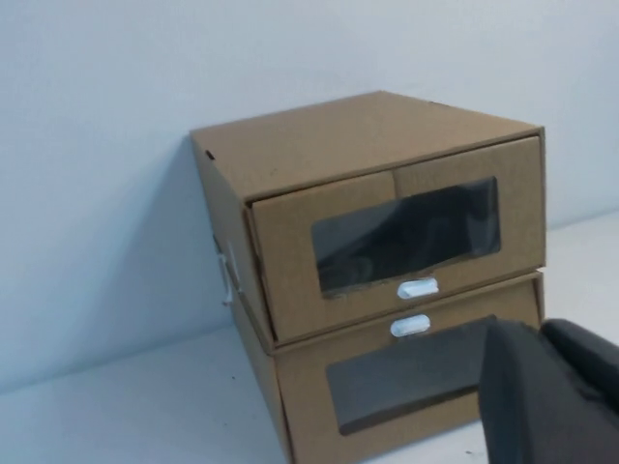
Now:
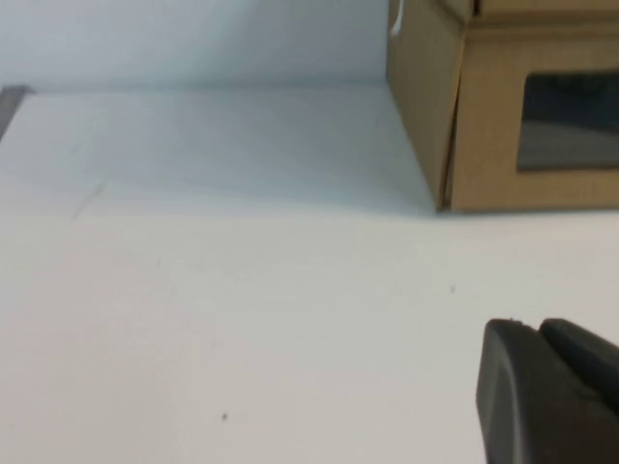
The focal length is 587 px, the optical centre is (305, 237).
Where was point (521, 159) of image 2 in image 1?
[341, 424]
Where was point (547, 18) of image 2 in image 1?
[326, 333]
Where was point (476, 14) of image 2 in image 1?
[275, 341]
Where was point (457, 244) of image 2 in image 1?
out of view
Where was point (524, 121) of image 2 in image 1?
[334, 398]
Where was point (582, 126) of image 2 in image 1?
[377, 386]
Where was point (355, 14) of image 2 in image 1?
[195, 280]
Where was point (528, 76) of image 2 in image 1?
[326, 368]
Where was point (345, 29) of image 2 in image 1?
[189, 293]
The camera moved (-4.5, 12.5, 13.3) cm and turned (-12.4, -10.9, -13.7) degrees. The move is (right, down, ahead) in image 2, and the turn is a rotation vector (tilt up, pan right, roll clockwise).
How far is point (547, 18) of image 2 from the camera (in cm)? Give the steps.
In image 1: (326, 333)
Lens distortion: small
Corrected for the turn = (326, 333) rotated by (12.4, 10.9, 13.7) degrees = (430, 222)
Disparity in y = 222 - 18 = 204 px
Pixels from centre = 222 - 237 = -15 px
Depth = (focal length * move down - pixels from centre * move ahead) / disparity = (587 * 12.5 - (-15) * 13.3) / 204 = (7337.5 - (-199.5)) / 204 = 7537 / 204 = 36.9 cm
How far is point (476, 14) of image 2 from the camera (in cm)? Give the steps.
In image 1: (275, 341)
Lens distortion: small
Corrected for the turn = (275, 341) rotated by (12.4, 10.9, 13.7) degrees = (378, 217)
Disparity in y = 217 - 14 = 203 px
Pixels from centre = 217 - 237 = -20 px
Depth = (focal length * move down - pixels from centre * move ahead) / disparity = (587 * 12.5 - (-20) * 13.3) / 203 = (7337.5 - (-266)) / 203 = 7603.5 / 203 = 37.5 cm
